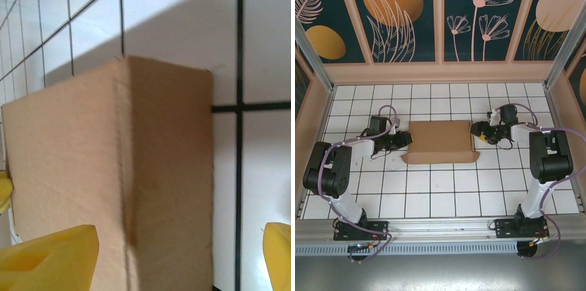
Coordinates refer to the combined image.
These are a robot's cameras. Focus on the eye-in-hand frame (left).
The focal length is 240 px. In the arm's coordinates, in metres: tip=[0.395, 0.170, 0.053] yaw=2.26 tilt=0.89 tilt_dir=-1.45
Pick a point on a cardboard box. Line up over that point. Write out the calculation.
Cardboard box: at (103, 170)
Where the gripper would land: (235, 213)
Gap right in the image ≈ -0.034 m
Gap up in the image ≈ 0.024 m
Image right, in the arm's axes = (cos(yaw), sin(yaw)) = (cos(2.26), sin(2.26)) = (-0.636, 0.772)
Image up, in the arm's axes = (-sin(yaw), cos(yaw)) = (-0.772, -0.636)
Move = gap right * image right + gap up * image up = -0.034 * (-0.636, 0.772) + 0.024 * (-0.772, -0.636) = (0.003, -0.042) m
Goal = tip + move = (0.395, 0.170) + (0.003, -0.042) = (0.398, 0.128) m
Distance to move = sqrt(0.003^2 + (-0.042)^2) = 0.042 m
Lined up before the move (within 0.02 m)? 0.042 >= 0.02, so no
